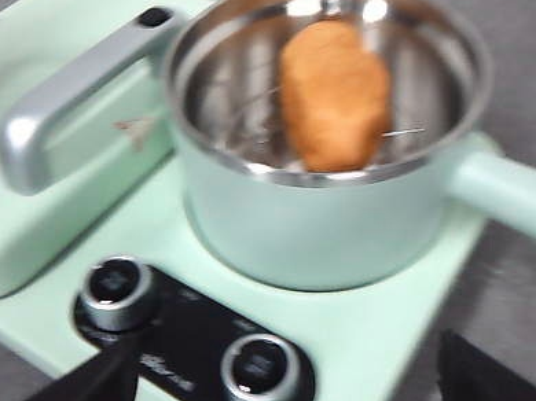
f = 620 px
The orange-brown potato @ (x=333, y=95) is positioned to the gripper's right.
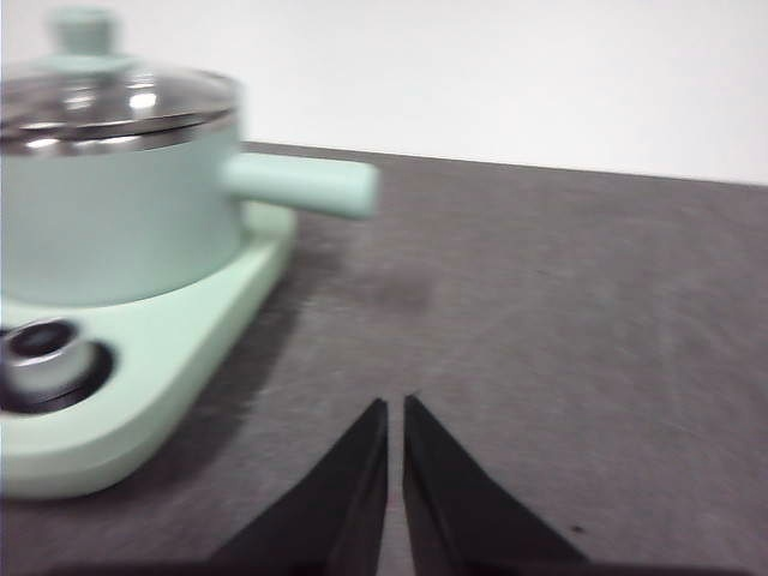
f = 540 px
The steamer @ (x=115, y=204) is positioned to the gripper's left.
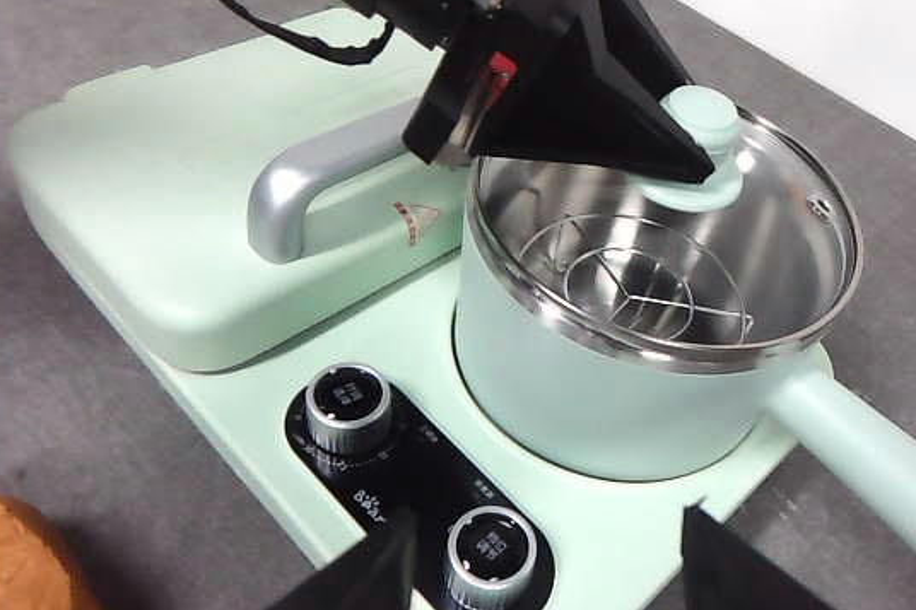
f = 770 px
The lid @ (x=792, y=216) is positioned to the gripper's right.
